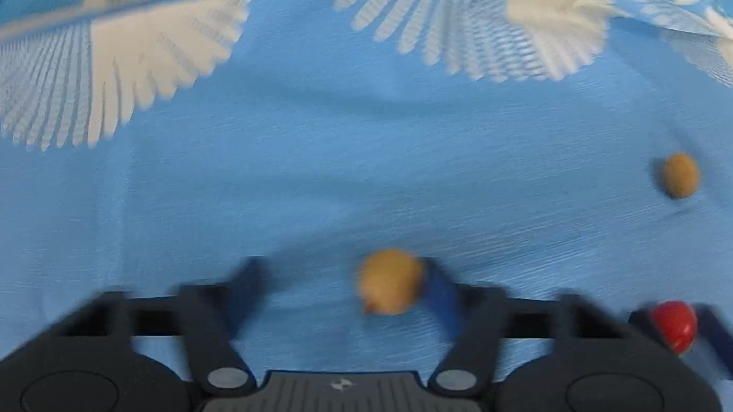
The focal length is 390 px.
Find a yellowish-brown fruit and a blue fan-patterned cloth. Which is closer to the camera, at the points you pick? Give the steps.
Yellowish-brown fruit: at (391, 273), depth ≈ 13.9 cm
Blue fan-patterned cloth: at (310, 47), depth ≈ 22.0 cm
Depths: 13.9 < 22.0
Answer: yellowish-brown fruit
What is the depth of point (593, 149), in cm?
18.8
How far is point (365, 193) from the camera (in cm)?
17.7
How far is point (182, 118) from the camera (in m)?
0.20
